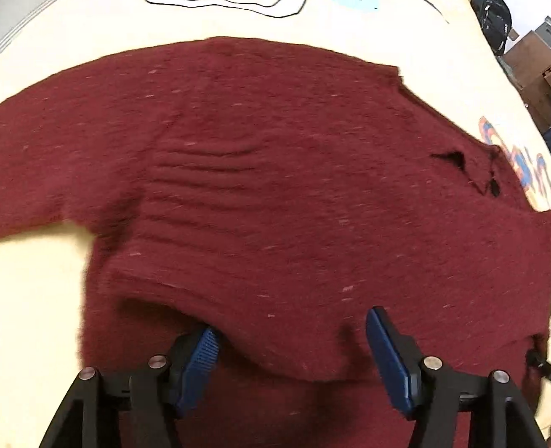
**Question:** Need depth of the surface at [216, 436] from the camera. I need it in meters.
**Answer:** Roughly 0.092 meters.

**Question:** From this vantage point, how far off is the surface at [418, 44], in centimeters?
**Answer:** The depth is 28.6 centimeters.

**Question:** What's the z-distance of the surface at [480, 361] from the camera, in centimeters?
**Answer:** About 13.4 centimeters.

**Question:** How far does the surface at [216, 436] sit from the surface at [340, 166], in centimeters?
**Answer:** Close to 16.2 centimeters.

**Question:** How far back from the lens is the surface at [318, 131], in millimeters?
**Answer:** Its depth is about 152 millimeters.

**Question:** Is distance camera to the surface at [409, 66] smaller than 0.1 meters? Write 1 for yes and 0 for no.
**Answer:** 0

